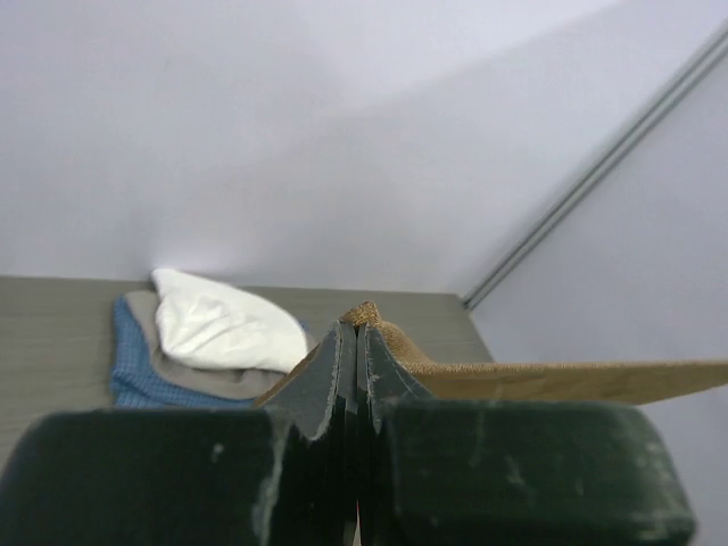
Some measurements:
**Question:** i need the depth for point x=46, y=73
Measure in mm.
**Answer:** 475 mm.

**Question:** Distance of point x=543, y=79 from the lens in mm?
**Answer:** 699 mm.

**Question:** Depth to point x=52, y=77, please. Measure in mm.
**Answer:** 481 mm.

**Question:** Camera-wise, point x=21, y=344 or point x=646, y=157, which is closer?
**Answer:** Point x=21, y=344.

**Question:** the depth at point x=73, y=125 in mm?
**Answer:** 525 mm.

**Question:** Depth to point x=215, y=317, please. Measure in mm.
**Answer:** 700 mm.

